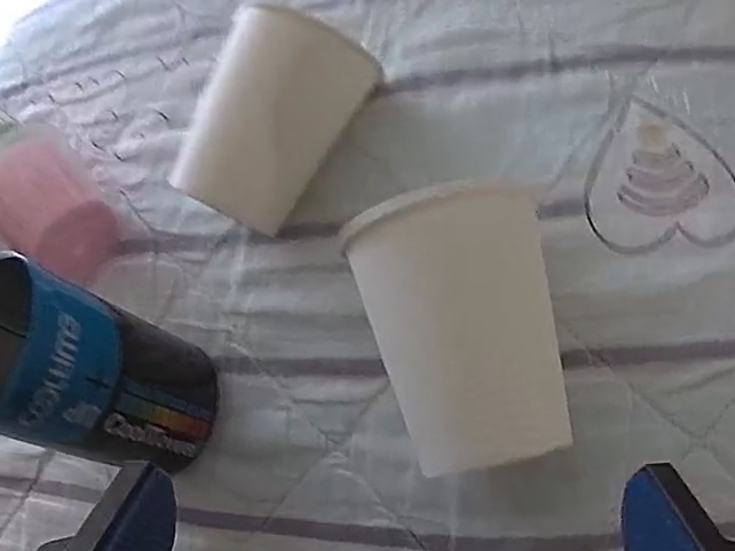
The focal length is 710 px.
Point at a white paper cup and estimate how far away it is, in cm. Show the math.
Location: (449, 268)
Endpoints: (430, 189), (493, 465)
Size in pixels = √((493 − 430)² + (465 − 189)²) = 283 px
Actual size ≈ 8.9 cm
Distance = focal length × actual size / size in pixels = 710 × 8.9 / 283 = 22.3 cm
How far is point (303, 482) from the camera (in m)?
0.285
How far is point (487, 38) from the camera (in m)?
0.310
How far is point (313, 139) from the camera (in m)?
0.287
